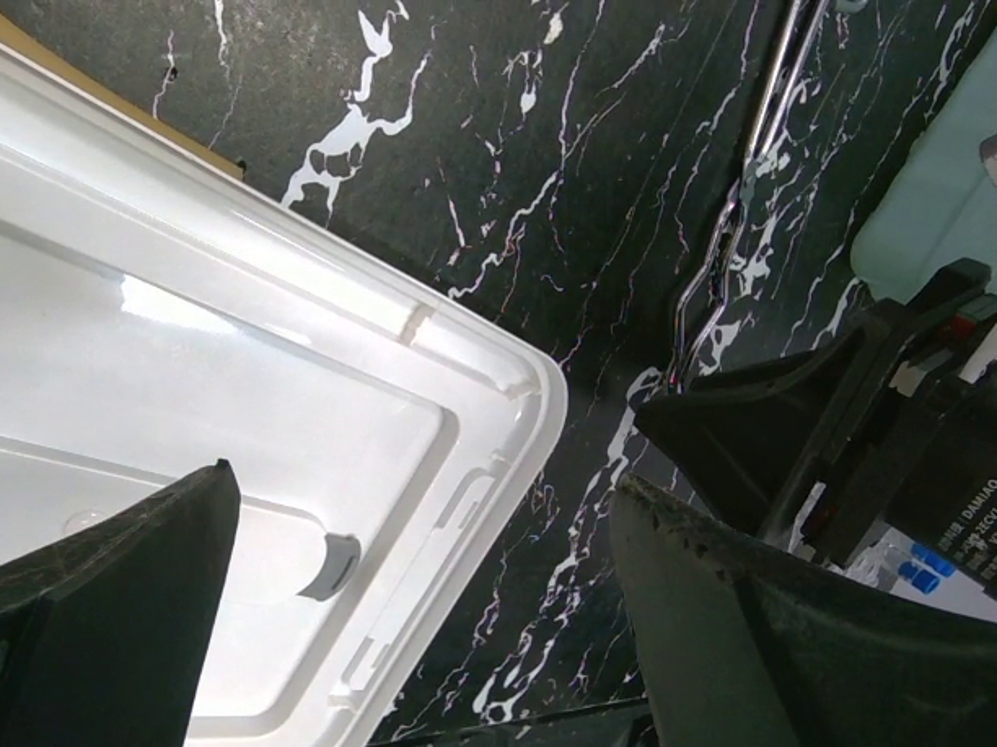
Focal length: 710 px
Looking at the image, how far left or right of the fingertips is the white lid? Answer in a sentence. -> The TCP must translate sideways to align with the white lid, by 9 cm left.
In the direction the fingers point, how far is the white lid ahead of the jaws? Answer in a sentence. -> In the gripper's forward direction, the gap from the tips to the white lid measures 4 cm.
